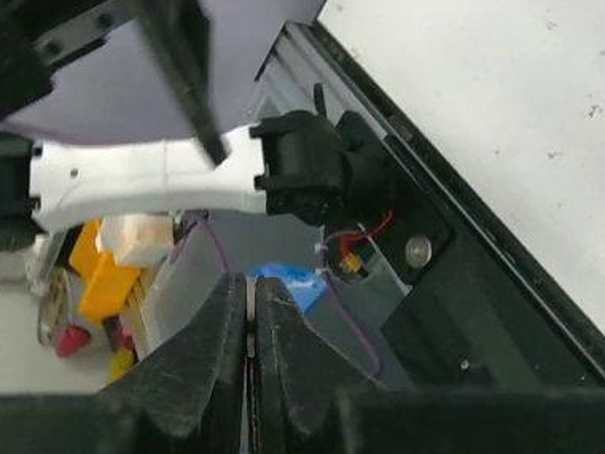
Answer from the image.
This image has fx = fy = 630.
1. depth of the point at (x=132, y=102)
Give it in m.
The camera is 0.785m from the point at (x=132, y=102).
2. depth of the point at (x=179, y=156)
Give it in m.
The camera is 0.519m from the point at (x=179, y=156).
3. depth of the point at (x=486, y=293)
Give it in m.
The camera is 0.516m from the point at (x=486, y=293).
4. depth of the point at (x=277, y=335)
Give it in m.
The camera is 0.101m from the point at (x=277, y=335).
